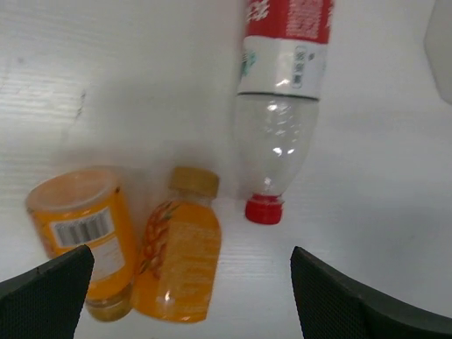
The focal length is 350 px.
The gripper tips — how far from the barcode upward at [75, 232]?
=> It measures 3.8 inches.
How far forward until the jaws are level with the orange bottle at [173, 285]?
=> Roughly 1.4 inches ahead of the tips.
The red-labelled bottle at [287, 31] sits on which side of the fingers, left or right?
=> Going by the photo, right.
